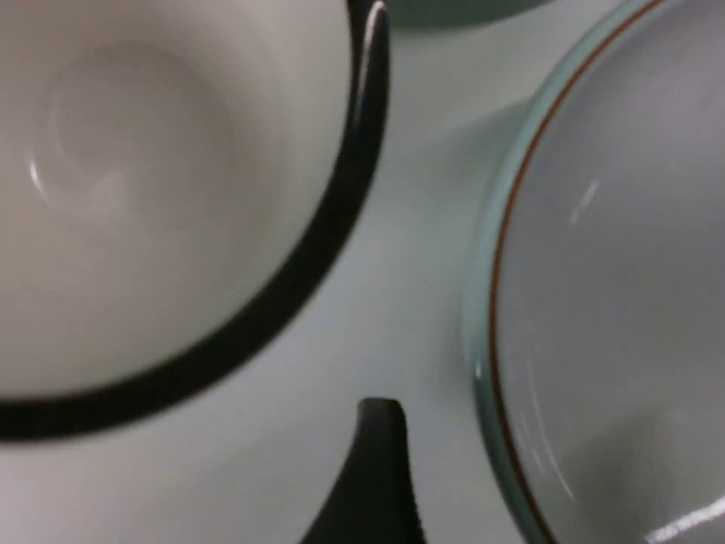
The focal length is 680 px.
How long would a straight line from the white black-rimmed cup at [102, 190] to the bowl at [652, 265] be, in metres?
roughly 0.121 m
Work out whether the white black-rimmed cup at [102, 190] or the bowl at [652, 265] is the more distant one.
the bowl
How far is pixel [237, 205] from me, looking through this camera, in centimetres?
roughly 14.0 cm
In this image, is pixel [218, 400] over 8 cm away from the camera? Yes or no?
yes
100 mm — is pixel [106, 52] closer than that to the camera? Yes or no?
no
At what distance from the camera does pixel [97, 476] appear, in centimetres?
roughly 13.7 cm
